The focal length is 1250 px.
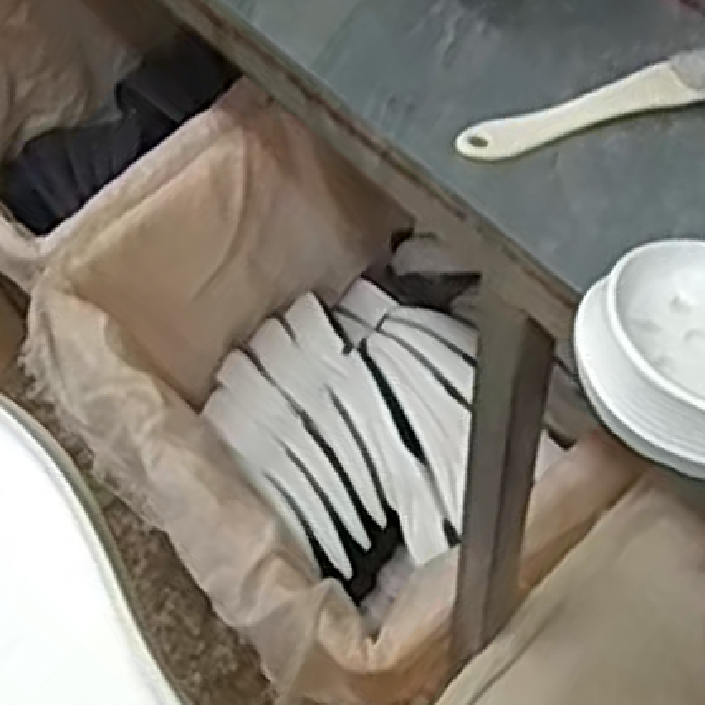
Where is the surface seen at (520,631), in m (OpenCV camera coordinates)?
(0.114, 0.188, 0.878)

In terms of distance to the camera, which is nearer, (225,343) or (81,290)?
(81,290)

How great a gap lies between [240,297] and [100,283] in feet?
0.62

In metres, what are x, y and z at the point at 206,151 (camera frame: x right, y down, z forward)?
(-0.134, -0.184, 1.132)

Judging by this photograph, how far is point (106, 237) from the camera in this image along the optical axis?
1.11 metres

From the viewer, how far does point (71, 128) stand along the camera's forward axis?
1601mm

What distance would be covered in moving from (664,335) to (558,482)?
0.49 metres

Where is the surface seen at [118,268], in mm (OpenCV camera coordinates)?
(-212, -76, 1127)

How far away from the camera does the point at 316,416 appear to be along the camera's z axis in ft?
4.00

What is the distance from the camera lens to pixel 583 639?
32.83 inches

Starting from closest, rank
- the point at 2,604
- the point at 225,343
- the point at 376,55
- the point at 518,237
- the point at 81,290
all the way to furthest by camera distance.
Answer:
the point at 2,604 → the point at 518,237 → the point at 376,55 → the point at 81,290 → the point at 225,343

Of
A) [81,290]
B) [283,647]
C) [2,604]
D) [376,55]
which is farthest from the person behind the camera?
[81,290]

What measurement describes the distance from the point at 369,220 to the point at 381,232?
33mm

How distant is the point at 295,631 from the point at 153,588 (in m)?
0.62

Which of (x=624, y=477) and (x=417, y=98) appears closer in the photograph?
(x=417, y=98)

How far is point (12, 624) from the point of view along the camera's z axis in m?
0.36

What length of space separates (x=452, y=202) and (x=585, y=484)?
1.425 ft

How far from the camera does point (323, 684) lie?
957 millimetres

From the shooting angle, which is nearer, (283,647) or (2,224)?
(283,647)

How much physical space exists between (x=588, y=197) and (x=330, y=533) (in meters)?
0.64

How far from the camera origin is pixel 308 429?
1.22 meters

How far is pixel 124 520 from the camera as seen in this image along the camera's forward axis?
1527mm

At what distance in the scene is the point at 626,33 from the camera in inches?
24.72
